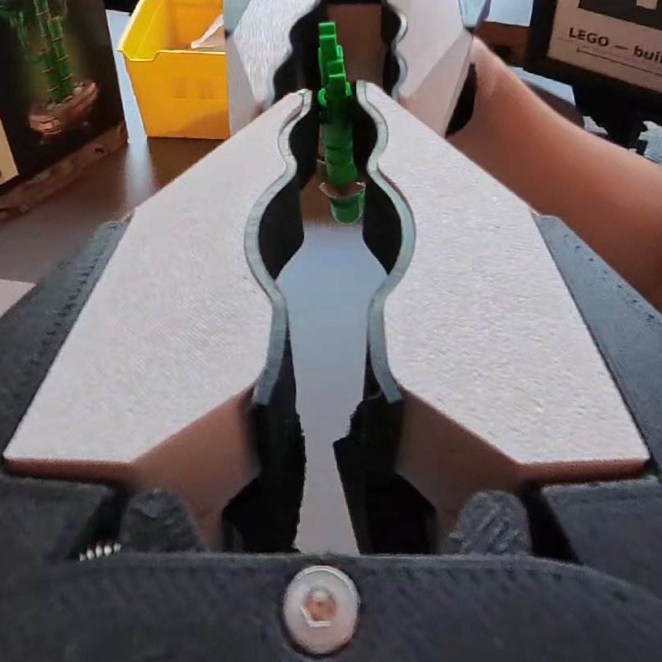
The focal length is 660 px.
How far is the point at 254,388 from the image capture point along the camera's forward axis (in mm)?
76

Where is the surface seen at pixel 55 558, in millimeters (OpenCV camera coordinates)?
(-24, 18, 65)

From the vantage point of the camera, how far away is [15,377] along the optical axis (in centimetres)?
7.7

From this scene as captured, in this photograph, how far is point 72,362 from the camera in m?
0.08

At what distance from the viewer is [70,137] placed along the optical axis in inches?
21.28

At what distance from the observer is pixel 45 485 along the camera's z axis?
70 mm

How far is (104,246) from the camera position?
91 millimetres

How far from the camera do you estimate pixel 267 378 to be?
77mm

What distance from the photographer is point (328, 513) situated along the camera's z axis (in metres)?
0.41

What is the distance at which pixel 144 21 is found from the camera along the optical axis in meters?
0.58

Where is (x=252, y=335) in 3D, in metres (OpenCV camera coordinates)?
(-0.009, -0.001, 0.081)
